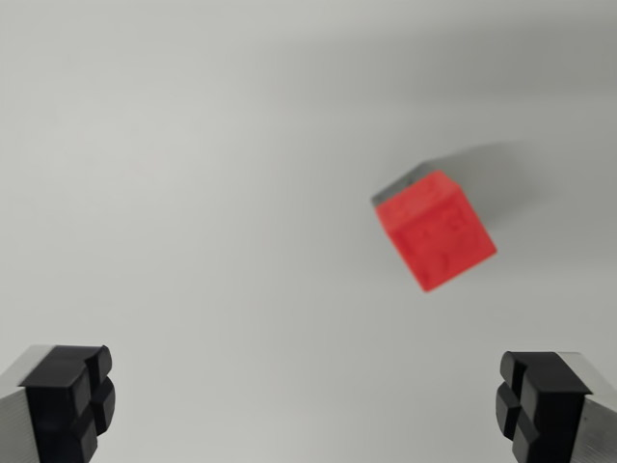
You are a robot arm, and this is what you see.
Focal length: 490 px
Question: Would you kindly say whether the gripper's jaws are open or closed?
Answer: The gripper's jaws are wide open.

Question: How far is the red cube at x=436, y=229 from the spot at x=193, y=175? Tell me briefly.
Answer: approx 8.2 inches

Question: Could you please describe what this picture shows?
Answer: A red block with a grey part along one edge lies on a plain pale grey surface, with two black-tipped gripper fingers at the bottom corners of the view.

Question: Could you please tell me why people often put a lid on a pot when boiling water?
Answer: A lid keeps the heat in, so the water boils faster.

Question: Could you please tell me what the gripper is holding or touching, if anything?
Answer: The gripper isn't holding or touching anything.

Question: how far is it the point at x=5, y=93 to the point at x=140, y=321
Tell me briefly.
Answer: Close to 8.6 inches.

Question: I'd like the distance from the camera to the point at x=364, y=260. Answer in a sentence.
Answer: It's 17.0 inches away.

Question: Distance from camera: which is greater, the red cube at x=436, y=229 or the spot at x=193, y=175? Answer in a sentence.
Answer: That would be the spot at x=193, y=175.

